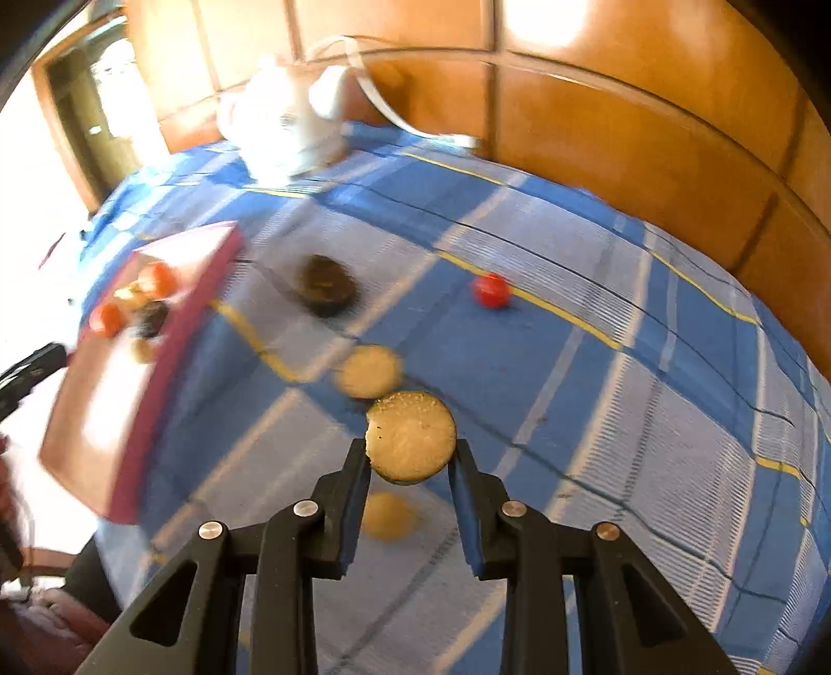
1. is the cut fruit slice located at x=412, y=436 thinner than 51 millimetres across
Yes
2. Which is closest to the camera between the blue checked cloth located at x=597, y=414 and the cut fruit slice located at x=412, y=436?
The cut fruit slice is nearer the lens.
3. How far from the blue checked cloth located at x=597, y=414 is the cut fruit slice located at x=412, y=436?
Around 0.138 metres.
